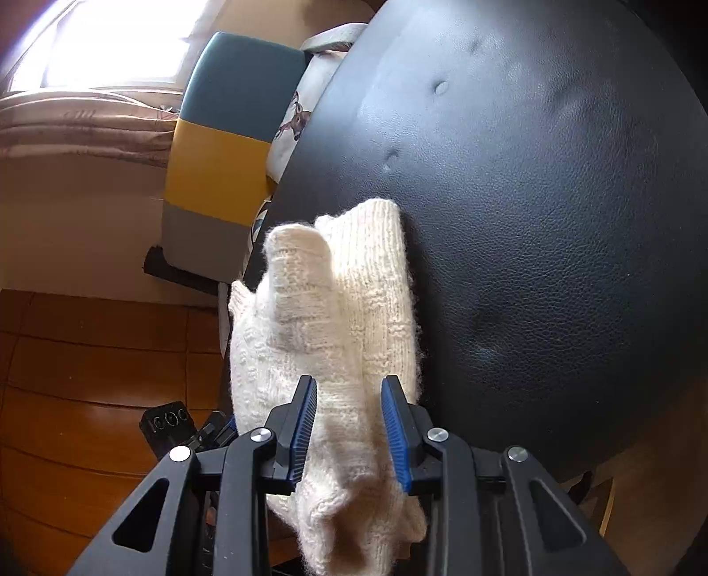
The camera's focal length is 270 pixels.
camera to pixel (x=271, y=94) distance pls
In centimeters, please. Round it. 72 centimeters
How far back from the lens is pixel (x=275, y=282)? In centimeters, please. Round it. 15 centimeters
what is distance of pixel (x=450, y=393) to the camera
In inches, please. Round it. 6 inches
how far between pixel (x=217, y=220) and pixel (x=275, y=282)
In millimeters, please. 1136 millimeters
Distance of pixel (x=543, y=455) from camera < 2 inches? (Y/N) N
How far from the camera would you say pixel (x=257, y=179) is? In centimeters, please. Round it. 97 centimeters
